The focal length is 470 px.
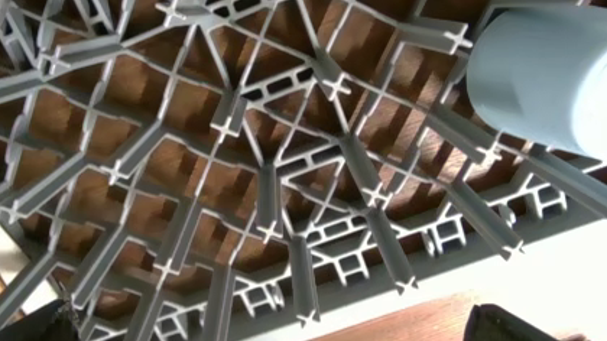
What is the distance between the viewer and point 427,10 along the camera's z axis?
0.27 m

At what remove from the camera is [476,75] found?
0.26 metres

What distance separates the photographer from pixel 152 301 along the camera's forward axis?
0.30 m

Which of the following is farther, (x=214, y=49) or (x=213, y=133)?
(x=213, y=133)

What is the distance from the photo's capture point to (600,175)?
1.042ft

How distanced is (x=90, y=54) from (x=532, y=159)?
10.49 inches

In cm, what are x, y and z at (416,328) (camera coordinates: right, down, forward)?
(8.4, 11.8, 35.9)

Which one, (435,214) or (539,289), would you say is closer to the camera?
(435,214)

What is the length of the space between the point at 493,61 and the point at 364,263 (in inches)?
5.92

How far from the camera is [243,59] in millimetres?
275

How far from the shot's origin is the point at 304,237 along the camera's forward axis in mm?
306

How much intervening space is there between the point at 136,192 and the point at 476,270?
0.22 m

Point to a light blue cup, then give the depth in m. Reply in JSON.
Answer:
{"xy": [590, 80], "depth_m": 0.190}

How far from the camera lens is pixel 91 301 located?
320 millimetres

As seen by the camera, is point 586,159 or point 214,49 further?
point 586,159

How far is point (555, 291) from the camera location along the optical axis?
353 millimetres

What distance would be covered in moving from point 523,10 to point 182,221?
0.696 feet

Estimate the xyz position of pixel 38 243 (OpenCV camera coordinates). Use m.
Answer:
(-0.182, 0.050, 0.312)
